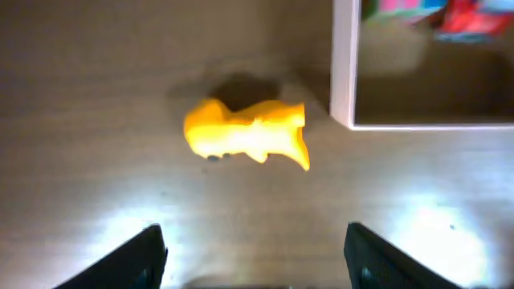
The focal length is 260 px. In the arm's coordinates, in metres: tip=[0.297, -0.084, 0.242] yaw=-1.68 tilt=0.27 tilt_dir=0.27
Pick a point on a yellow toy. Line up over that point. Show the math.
Yellow toy: pixel (258, 131)
Where the gripper would land: (276, 140)
Gap right in the picture ≈ -0.019 m
Gap up in the picture ≈ 0.011 m
Picture right, in the arm's axes = (cos(yaw), sin(yaw)) = (cos(-1.68), sin(-1.68)) = (-0.109, -0.994)
Picture up, in the arm's axes = (-sin(yaw), cos(yaw)) = (0.994, -0.109)
Move = gap right × picture right + gap up × picture up = -0.019 × (-0.109, -0.994) + 0.011 × (0.994, -0.109) = (0.013, 0.018) m
Goal = tip + move = (0.297, -0.084) + (0.013, 0.018) = (0.310, -0.066) m
Distance to move = √(0.013² + 0.018²) = 0.022 m
Already lined up (within 0.02 m)? 0.022 ≥ 0.02, so no
